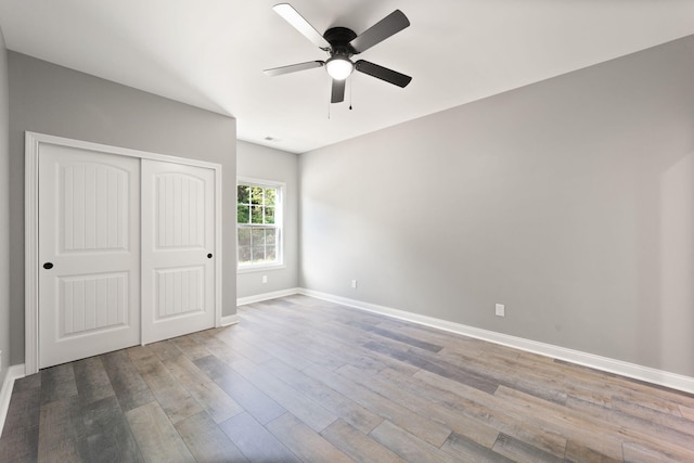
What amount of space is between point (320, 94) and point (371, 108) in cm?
72

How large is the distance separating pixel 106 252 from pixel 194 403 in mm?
1891

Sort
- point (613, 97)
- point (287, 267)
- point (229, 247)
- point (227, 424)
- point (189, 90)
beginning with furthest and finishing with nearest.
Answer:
point (287, 267) → point (229, 247) → point (189, 90) → point (613, 97) → point (227, 424)

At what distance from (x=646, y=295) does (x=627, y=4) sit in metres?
2.22

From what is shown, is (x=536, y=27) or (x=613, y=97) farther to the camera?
(x=613, y=97)

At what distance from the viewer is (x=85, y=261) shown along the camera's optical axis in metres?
2.84

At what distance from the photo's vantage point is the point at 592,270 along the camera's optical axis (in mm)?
2721

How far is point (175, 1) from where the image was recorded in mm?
1945

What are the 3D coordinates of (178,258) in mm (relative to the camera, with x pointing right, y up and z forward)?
(-1983, -319, 3441)

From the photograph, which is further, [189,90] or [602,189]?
[189,90]

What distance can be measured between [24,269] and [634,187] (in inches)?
210

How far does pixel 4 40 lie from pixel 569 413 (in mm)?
5103

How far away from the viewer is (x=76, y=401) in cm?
214

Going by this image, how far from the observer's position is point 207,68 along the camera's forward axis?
9.00 feet

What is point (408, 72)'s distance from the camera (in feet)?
9.16

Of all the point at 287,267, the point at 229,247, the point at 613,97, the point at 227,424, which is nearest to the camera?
the point at 227,424

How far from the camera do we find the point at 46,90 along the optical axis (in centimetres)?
264

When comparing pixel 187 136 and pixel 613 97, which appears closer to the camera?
pixel 613 97

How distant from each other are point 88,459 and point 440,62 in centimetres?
373

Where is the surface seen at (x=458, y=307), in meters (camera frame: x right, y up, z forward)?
(1.35, -0.92, 3.56)

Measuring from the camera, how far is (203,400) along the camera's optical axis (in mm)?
2150

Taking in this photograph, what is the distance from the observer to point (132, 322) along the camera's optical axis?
10.2ft

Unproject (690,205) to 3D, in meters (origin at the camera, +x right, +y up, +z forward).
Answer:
(2.71, 0.21, 2.31)
